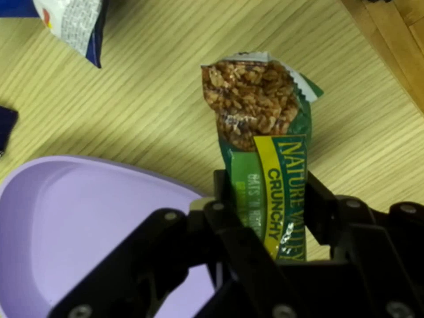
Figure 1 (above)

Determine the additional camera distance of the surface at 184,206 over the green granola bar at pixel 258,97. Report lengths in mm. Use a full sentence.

The distance from the camera to the surface at 184,206 exceeds that to the green granola bar at pixel 258,97 by 94 millimetres.

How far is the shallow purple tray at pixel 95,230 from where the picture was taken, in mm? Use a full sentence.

Relative to the camera, the shallow purple tray at pixel 95,230 sits at a depth of 257 millimetres.

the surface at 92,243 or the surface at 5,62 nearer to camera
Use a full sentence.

Comparing the surface at 92,243 with the surface at 5,62, the nearer to the camera is the surface at 5,62.

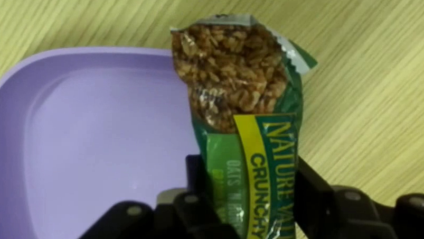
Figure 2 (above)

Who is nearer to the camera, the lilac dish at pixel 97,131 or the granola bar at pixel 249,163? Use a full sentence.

Checking the lilac dish at pixel 97,131 against the granola bar at pixel 249,163, the one with less depth is the granola bar.

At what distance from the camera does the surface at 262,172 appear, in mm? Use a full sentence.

The camera is separated from the surface at 262,172 by 146 millimetres.

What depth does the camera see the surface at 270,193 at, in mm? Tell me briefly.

The depth of the surface at 270,193 is 147 millimetres.

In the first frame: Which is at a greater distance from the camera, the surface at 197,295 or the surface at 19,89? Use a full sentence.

Of the two, the surface at 197,295 and the surface at 19,89, the farther is the surface at 197,295.

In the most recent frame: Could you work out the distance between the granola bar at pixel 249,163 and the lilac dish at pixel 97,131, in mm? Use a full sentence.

Between the granola bar at pixel 249,163 and the lilac dish at pixel 97,131, the distance is 131 millimetres.

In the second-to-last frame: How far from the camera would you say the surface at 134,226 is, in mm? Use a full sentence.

In camera coordinates, the surface at 134,226 has a depth of 251 millimetres.

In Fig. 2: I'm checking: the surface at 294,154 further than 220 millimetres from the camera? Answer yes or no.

No

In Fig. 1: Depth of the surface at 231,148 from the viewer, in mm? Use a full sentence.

The surface at 231,148 lies at roughly 147 millimetres from the camera.

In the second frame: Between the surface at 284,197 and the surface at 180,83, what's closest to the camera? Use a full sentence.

Comparing the surface at 284,197 and the surface at 180,83, the smaller distance from the camera belongs to the surface at 284,197.

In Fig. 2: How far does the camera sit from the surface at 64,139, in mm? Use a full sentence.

The distance from the camera to the surface at 64,139 is 244 millimetres.

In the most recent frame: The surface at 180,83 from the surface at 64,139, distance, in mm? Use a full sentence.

The segment joining the surface at 180,83 and the surface at 64,139 has a length of 86 millimetres.

